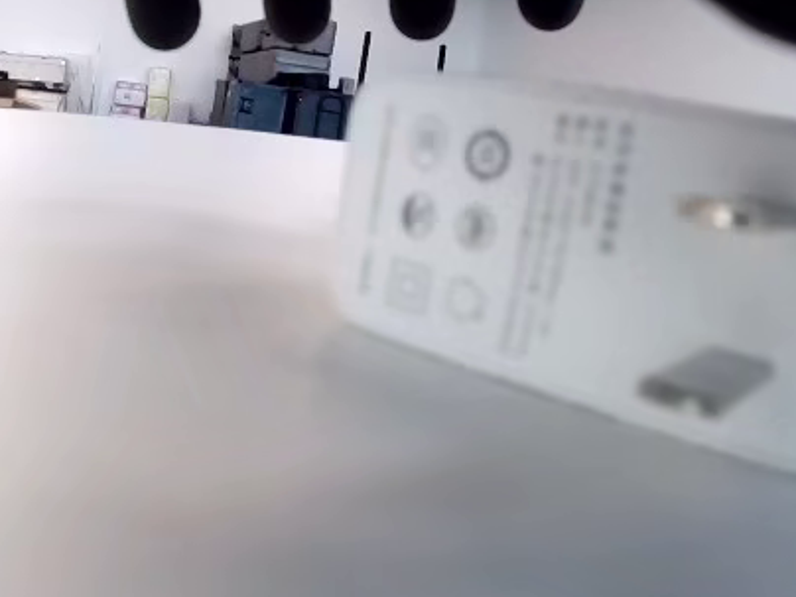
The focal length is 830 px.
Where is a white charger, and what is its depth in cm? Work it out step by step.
Location: (619, 265)
Edges: (586, 404), (650, 97)
Apparent size = sqrt((650 - 586)**2 + (404 - 97)**2) = 314 px
Physical size ~ 2.5 cm
Distance from the camera = focal length * physical size / apparent size = 830 * 2.5 / 314 = 6.6 cm
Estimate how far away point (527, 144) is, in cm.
6.7
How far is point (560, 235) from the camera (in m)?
0.07
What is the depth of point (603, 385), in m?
0.06
